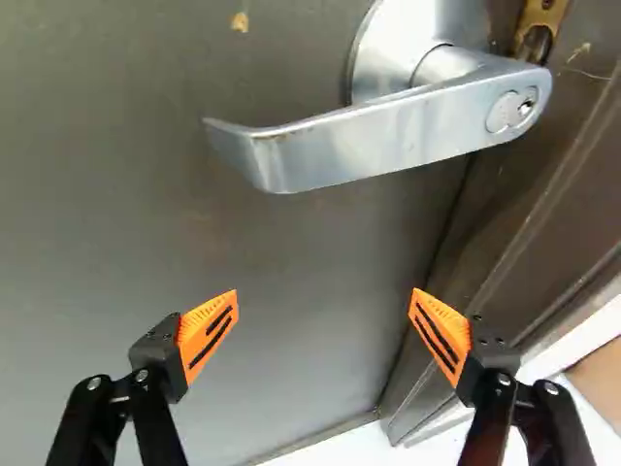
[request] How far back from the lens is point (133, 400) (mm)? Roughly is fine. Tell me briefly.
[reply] 95 mm or so.
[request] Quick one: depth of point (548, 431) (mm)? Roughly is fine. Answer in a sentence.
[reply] Point (548, 431) sits about 85 mm away.
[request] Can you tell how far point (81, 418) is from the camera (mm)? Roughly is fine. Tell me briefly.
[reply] Maybe 85 mm.
